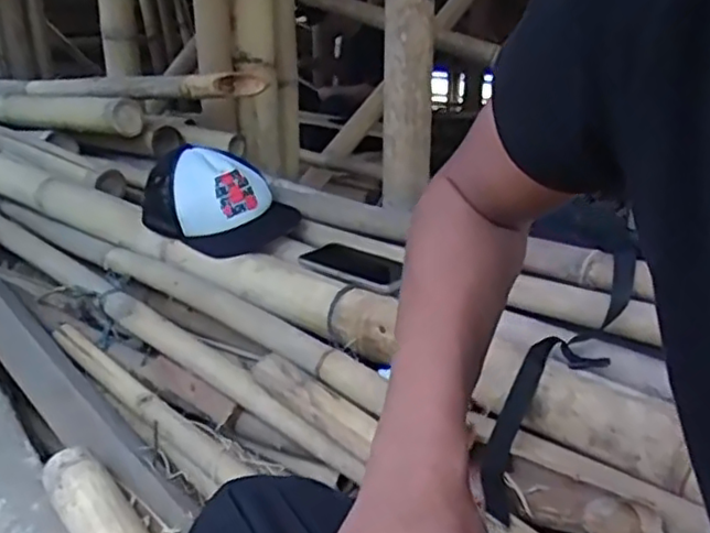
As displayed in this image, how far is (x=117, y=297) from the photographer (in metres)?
0.97

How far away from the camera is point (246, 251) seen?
1.00m

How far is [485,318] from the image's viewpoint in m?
0.42

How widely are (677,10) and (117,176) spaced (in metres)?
1.18

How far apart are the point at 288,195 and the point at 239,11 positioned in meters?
0.47

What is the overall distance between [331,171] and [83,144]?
1.963ft

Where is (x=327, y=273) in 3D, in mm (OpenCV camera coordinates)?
(-36, 9, 925)

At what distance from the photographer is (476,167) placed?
460 millimetres

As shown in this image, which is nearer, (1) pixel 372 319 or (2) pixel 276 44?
(1) pixel 372 319

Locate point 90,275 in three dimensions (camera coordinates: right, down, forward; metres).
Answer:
(-0.392, 0.014, 1.039)

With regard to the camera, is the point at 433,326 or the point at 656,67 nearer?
the point at 656,67

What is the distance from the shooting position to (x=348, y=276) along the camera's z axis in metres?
0.91

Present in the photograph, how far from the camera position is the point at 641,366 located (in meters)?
0.76

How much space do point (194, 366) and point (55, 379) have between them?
162mm

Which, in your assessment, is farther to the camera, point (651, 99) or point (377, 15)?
point (377, 15)

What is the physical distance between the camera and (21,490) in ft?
2.24

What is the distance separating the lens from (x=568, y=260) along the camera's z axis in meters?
0.80

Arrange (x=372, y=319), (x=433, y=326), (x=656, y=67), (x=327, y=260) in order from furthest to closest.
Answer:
(x=327, y=260)
(x=372, y=319)
(x=433, y=326)
(x=656, y=67)

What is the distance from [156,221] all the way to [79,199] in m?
0.23

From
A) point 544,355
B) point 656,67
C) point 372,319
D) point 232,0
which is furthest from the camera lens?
point 232,0

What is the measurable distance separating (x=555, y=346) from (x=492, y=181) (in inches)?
14.44

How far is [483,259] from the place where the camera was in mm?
433

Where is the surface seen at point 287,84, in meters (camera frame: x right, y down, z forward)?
(-0.148, -0.398, 1.527)
